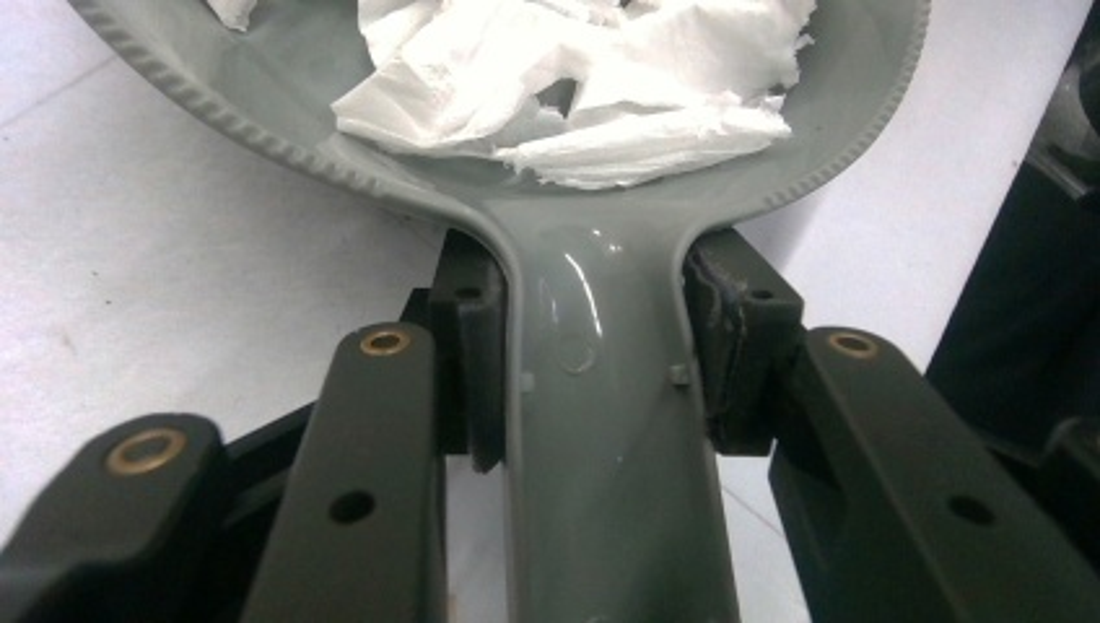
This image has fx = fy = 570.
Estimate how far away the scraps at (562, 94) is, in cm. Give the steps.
Physical size ~ 8.9 cm
Edge pixels: (346, 94), (782, 94)
Size in pixels = 782 - 346 = 436 px
Distance from the camera = focal length * physical size / size in pixels = 570 * 8.9 / 436 = 11.6 cm
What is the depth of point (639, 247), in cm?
9.3
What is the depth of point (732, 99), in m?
0.114
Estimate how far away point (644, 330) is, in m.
0.087
